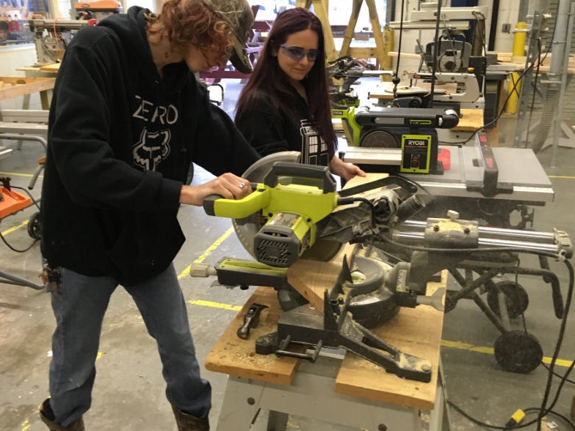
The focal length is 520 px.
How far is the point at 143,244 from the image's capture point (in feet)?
4.21

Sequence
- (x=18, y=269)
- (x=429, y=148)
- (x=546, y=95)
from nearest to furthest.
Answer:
(x=429, y=148) < (x=18, y=269) < (x=546, y=95)

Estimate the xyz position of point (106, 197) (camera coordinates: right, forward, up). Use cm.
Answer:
(-36, 102, 3)

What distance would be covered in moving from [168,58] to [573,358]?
6.50ft

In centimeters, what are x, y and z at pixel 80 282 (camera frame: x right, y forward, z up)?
(-49, 124, -16)

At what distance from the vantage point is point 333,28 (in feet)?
26.5

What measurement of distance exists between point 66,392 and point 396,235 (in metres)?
0.92

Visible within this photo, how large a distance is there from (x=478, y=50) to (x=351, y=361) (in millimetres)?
3090

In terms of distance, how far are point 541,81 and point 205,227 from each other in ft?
10.3

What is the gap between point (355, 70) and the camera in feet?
11.8

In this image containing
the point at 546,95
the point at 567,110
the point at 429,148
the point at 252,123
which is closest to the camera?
the point at 252,123

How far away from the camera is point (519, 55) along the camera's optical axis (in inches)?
245

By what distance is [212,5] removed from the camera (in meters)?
1.05

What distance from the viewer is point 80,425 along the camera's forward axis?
1.42 metres

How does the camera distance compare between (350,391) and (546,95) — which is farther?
(546,95)

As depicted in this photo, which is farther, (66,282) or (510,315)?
(510,315)

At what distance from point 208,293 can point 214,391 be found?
76 cm

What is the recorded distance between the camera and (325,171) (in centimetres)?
101

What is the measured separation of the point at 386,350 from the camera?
96 centimetres

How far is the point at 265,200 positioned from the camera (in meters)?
1.03

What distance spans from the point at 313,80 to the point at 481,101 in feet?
6.11

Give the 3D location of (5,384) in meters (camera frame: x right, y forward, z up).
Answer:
(-1.09, 2.03, -0.65)

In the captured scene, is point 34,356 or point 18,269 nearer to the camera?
point 34,356
